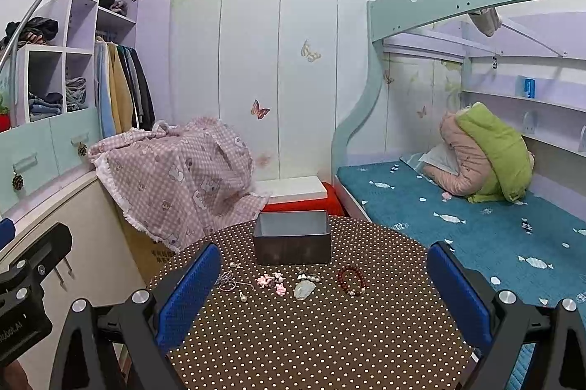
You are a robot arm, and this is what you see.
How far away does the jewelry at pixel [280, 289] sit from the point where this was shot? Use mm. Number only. 392
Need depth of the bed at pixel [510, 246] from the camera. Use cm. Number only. 84.9
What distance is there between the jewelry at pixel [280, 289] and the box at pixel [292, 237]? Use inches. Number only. 3.8
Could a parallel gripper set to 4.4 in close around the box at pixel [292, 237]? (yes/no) No.
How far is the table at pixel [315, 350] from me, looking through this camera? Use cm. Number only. 28.0
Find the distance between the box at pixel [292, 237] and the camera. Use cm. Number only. 44.2
